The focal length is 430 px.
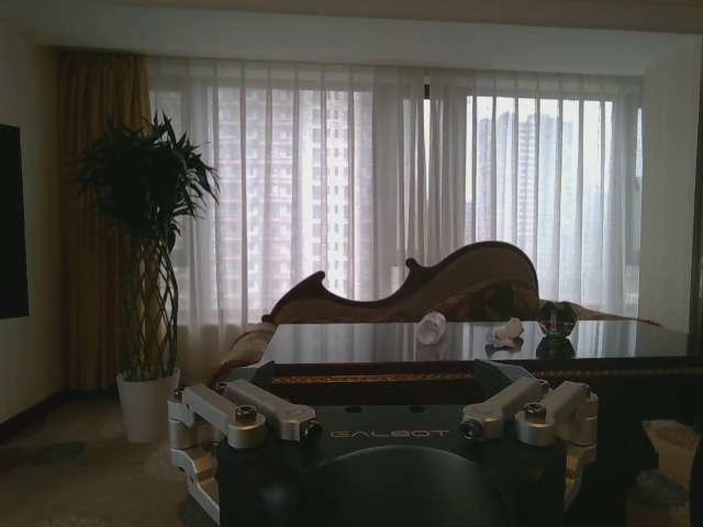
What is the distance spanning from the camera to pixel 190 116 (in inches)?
117.37

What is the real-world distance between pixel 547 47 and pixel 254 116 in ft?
6.30

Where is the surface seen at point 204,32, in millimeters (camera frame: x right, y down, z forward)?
(-831, -1335, 2415)

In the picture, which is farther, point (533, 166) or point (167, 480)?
point (533, 166)

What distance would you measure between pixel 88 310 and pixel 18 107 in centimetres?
125.4

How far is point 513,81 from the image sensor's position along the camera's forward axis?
3201mm

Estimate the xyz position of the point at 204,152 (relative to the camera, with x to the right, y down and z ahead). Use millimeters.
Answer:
(-1025, -816, 2994)

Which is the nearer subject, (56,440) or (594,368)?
(594,368)

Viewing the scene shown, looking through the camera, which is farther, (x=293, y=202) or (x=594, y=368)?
(x=293, y=202)

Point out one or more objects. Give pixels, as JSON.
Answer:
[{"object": "white wad", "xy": [508, 327]}]

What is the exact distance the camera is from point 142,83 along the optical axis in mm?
2818

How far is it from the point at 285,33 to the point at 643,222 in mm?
2532

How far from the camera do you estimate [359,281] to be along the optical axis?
10.360ft

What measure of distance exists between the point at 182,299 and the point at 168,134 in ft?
3.85

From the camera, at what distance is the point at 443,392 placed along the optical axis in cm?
91.2

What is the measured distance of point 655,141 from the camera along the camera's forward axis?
106.21 inches

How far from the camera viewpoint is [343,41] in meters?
2.54

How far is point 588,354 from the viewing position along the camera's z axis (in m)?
0.99
